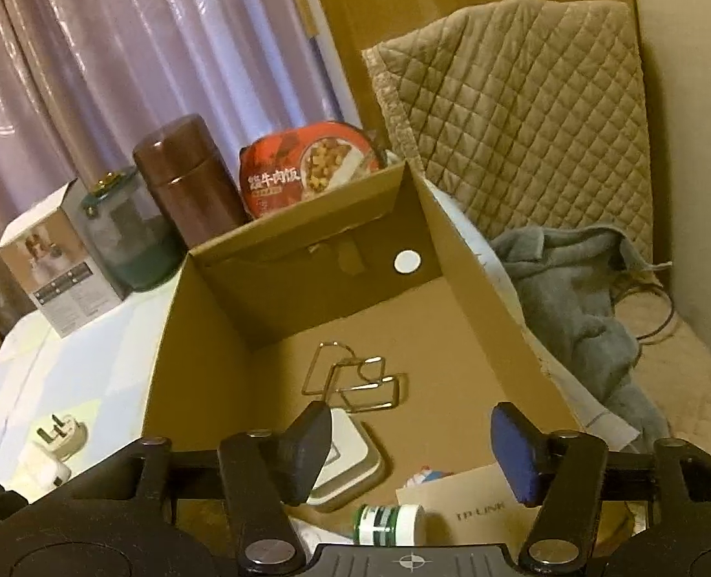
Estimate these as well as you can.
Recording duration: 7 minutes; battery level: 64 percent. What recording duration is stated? 7 minutes
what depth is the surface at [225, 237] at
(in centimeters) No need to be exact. 42
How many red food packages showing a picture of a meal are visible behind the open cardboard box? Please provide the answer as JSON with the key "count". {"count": 1}
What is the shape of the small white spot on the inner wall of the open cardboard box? Round, like a disc
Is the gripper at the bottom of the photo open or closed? The gripper is open.
